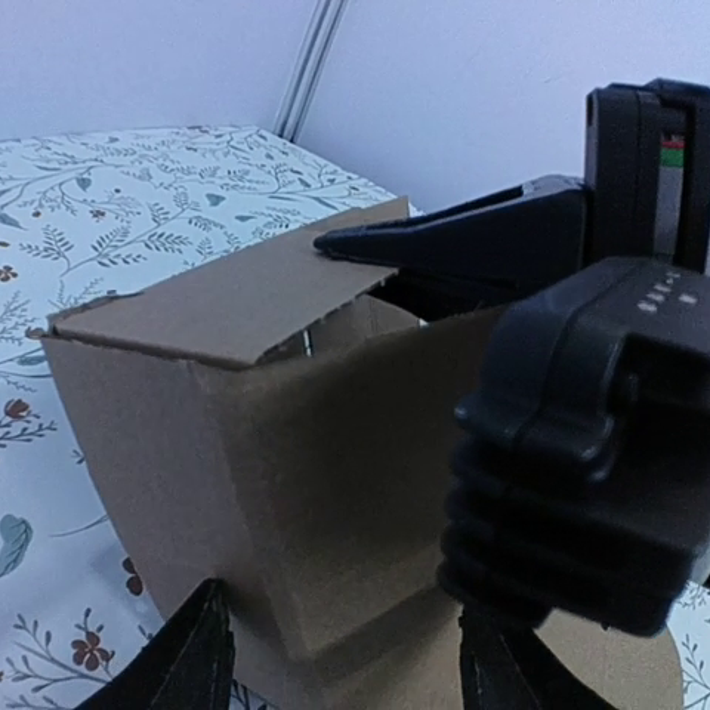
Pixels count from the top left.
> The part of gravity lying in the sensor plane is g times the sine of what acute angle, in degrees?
57 degrees.
